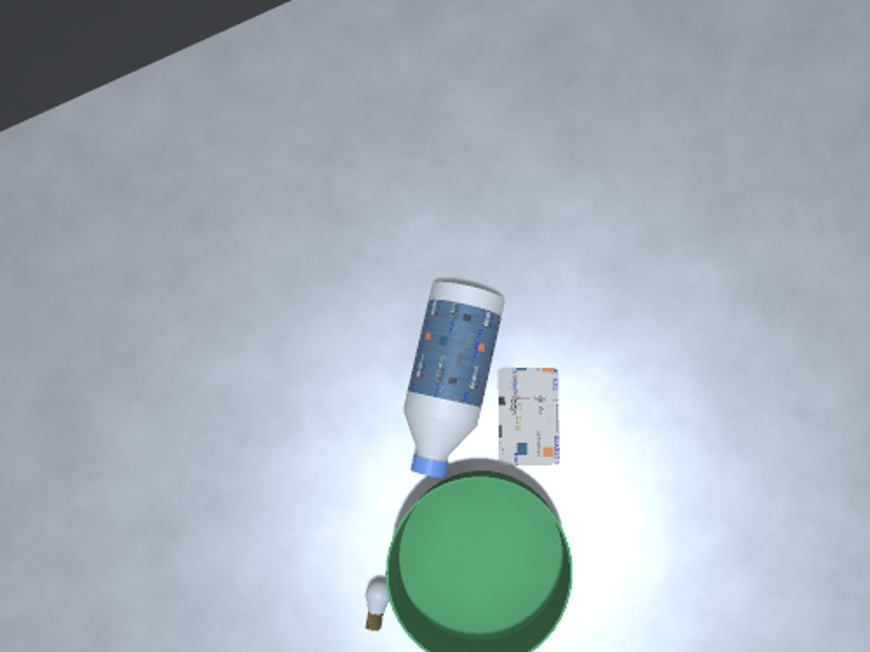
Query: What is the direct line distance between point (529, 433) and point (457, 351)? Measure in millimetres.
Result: 110 mm.
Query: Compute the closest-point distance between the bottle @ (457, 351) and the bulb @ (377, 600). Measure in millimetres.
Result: 99 mm.
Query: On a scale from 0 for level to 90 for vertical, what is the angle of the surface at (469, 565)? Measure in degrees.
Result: 0°.
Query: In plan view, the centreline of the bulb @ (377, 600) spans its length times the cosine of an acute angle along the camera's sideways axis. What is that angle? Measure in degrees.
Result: 81°.
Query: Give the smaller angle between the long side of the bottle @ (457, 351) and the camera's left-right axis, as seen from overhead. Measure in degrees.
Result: 77°.
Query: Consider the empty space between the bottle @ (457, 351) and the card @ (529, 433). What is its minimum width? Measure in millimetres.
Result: 18 mm.
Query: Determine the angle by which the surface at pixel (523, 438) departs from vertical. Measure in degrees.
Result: 90°.
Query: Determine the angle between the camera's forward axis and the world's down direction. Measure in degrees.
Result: 9°.
